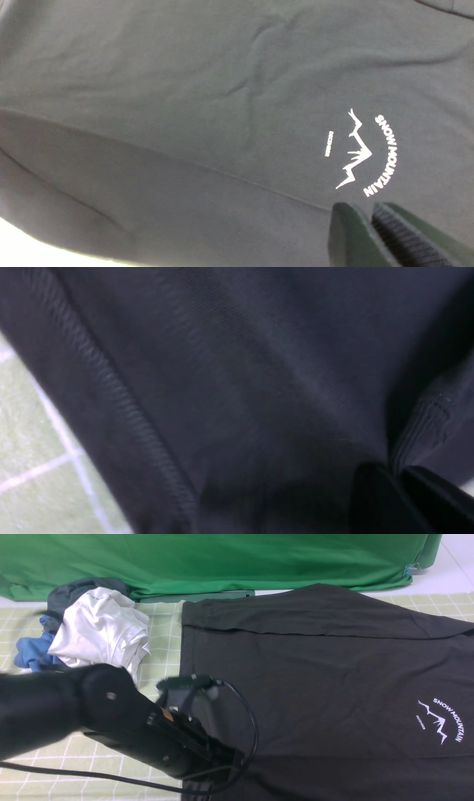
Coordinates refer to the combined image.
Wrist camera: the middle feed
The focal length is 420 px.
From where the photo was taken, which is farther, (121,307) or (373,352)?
(373,352)

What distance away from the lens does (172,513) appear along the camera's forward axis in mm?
160

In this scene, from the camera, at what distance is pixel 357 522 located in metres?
0.112

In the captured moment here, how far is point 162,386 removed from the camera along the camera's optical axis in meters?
0.154

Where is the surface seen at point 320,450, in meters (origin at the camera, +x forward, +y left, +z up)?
(0.177, -0.035, -0.021)

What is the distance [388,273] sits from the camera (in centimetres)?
18.3

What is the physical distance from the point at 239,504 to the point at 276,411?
0.137 feet

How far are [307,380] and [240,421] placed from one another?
1.26 inches

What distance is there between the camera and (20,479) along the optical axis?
14.4cm

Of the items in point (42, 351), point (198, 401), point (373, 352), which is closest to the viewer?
point (42, 351)

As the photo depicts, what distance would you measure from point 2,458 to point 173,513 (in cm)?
6.3

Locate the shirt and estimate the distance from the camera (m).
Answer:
(232, 339), 0.158 m

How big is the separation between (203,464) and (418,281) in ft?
0.415

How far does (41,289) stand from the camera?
128 millimetres

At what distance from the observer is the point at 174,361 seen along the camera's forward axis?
15.3cm

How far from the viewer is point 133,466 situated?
0.154m

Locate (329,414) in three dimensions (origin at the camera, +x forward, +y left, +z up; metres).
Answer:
(0.174, -0.039, -0.006)

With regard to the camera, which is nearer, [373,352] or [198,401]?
[198,401]
